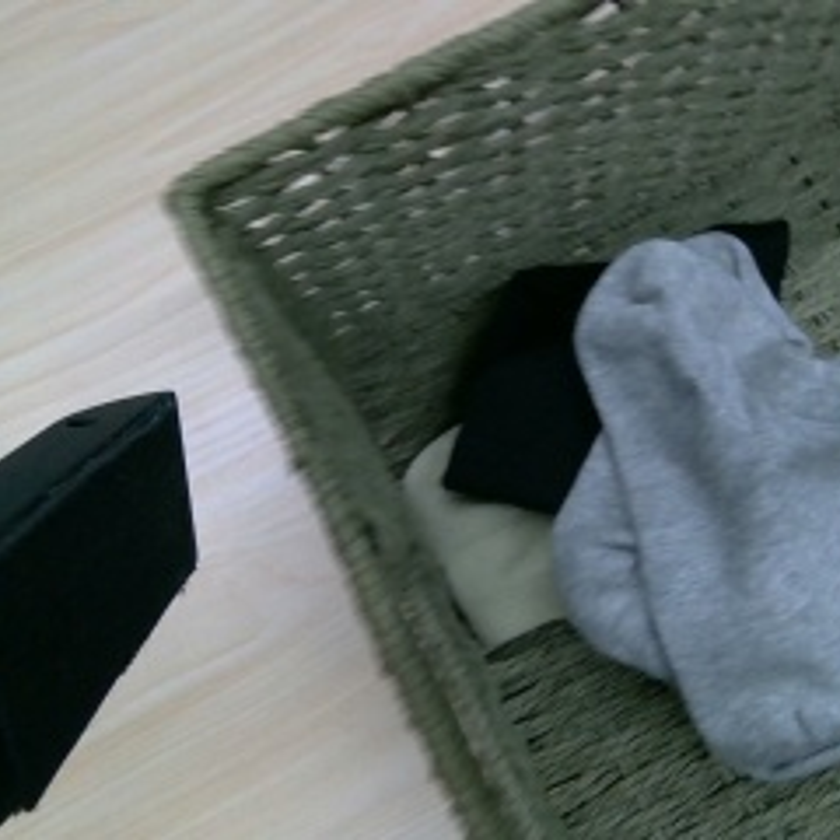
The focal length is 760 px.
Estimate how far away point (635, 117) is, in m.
0.220
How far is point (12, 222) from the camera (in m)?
0.301
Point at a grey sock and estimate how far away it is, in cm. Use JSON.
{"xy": [736, 414], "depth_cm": 21.1}
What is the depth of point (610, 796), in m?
0.229
